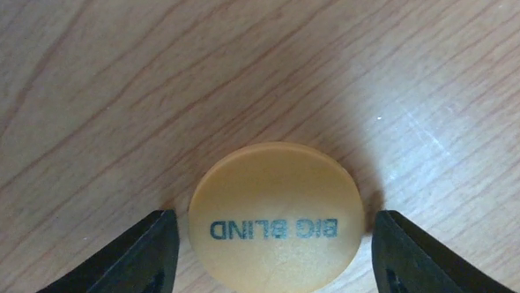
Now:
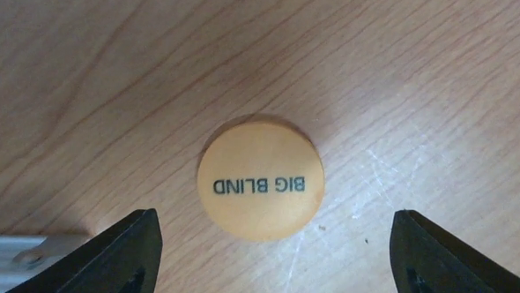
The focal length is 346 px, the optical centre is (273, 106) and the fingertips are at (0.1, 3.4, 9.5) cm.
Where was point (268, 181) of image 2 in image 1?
[286, 224]
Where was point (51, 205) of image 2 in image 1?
out of view
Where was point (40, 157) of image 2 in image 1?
out of view
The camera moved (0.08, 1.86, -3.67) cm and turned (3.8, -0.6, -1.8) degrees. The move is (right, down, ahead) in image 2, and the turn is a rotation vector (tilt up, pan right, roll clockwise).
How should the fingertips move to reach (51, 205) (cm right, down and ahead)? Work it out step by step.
Same point in image 1: out of view, so can't triangulate
Depth by eye ≈ 13.5 cm
Right of the camera = (x − centre x) × depth / focal length = (51 − 273) × 13.5 / 346 = -8.7 cm
Down from the camera = (y − centre y) × depth / focal length = (205 − 106) × 13.5 / 346 = 3.9 cm
From the fingertips = (right, down, depth) − fingertips = (-8.7, 3.9, 13.5) − (0.1, 3.4, 9.5) = (-8.8, 0.5, 4.0) cm
Is that point where the fingertips would close? no
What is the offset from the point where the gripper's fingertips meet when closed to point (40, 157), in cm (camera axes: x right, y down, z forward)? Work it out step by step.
Same point in image 1: out of view, so can't triangulate
Depth by eye ≈ 13.0 cm
Right of the camera ≈ -8.9 cm
Down from the camera ≈ 2.0 cm
From the fingertips = (right, down, depth) − fingertips = (-8.9, 2.0, 13.0) − (0.1, 3.4, 9.5) = (-9.0, -1.4, 3.5) cm
Is that point where the fingertips would close? no
